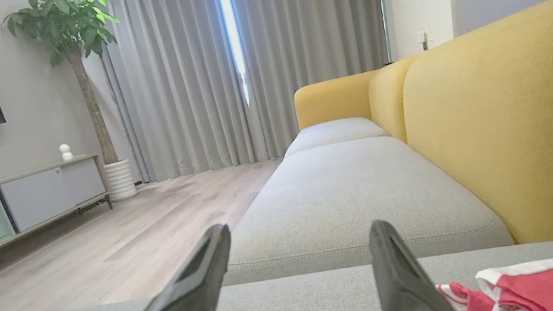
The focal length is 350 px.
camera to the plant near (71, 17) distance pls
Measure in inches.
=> 118.4 inches
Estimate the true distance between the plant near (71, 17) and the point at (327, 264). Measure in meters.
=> 3.245 meters
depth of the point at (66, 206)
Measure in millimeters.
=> 2549 millimeters
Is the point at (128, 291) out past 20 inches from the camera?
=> Yes
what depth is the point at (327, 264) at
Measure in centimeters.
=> 58.6 centimeters
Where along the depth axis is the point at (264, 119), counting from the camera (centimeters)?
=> 377.1 centimeters
